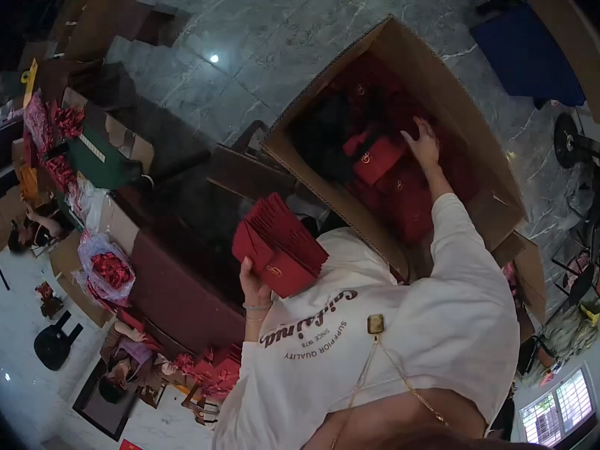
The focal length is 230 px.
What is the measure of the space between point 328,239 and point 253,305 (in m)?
0.217

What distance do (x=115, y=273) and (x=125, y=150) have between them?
0.546 m

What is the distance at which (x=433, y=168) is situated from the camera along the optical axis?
18.92 inches

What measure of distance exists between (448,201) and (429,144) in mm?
159

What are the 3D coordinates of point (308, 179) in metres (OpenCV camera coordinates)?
(0.024, -0.127, 0.630)

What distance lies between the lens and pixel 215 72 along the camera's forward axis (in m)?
1.039

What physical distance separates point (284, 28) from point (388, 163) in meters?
0.967

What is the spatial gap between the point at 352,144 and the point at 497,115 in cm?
122.9

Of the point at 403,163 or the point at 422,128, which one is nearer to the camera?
the point at 422,128

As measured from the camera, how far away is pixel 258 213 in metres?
0.353

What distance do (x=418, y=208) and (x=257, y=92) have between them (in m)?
0.990

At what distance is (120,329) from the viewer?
1026mm

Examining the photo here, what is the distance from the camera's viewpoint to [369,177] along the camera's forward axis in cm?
63.3

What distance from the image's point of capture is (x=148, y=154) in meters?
0.794

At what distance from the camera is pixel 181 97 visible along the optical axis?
43.62 inches

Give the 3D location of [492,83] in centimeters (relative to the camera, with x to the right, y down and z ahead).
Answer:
(113.9, -85.5, 80.2)

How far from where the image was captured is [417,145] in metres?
0.492

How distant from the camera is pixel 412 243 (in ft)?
2.310

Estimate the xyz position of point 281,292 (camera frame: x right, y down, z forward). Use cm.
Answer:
(-3.5, 12.6, 42.2)
